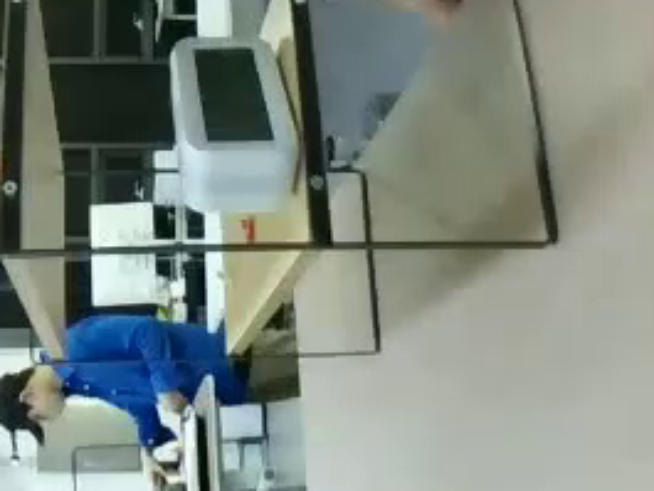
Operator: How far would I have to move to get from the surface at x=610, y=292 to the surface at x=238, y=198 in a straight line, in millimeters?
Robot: 229 mm
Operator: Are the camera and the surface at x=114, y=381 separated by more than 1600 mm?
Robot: yes
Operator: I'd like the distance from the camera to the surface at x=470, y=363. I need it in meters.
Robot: 0.700 m
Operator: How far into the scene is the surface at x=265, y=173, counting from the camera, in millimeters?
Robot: 525 mm
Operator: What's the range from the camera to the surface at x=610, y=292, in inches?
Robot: 19.6 in
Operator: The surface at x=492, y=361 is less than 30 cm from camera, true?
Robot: no
